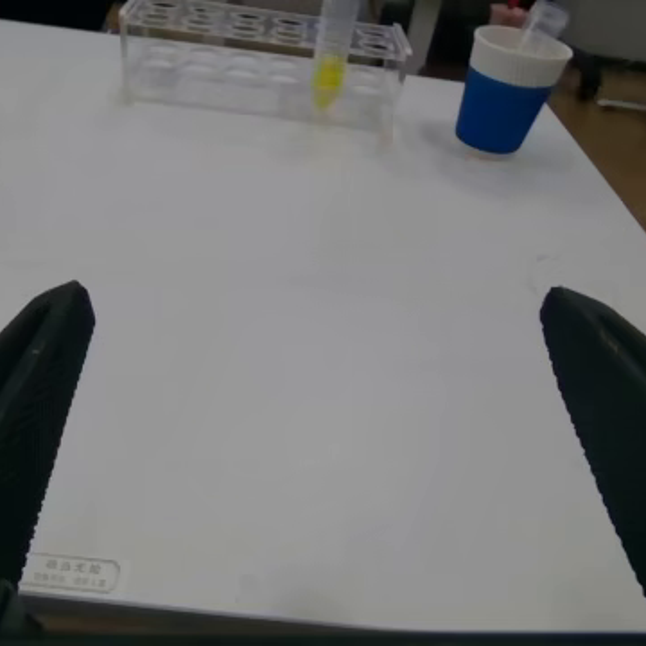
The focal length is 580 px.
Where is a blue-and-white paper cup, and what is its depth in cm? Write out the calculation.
Position in the image: (515, 69)
Edges: (466, 81), (544, 101)
Apparent size = sqrt((544 - 466)^2 + (101 - 81)^2) = 81 px
Actual size ≈ 6.4 cm
Depth = focal length * actual size / apparent size = 580 * 6.4 / 81 = 45.8 cm
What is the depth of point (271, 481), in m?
0.256
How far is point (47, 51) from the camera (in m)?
0.569
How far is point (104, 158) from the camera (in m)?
0.436
